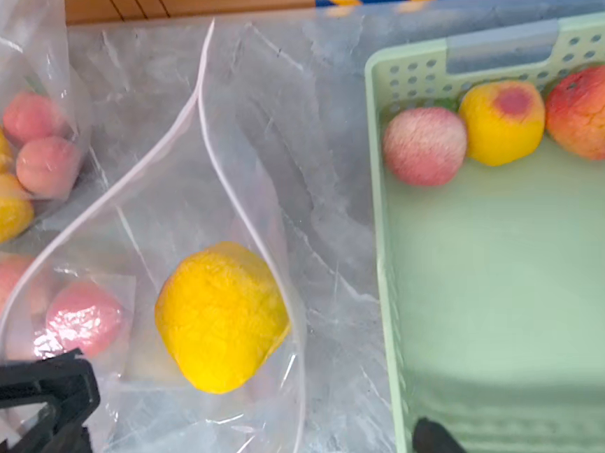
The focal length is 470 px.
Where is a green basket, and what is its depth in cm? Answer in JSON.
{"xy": [603, 332], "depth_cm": 33.0}
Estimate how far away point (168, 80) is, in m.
0.562
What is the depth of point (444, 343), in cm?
35.5
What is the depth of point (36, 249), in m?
0.506
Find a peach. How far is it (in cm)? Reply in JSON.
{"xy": [594, 105], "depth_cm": 34.7}
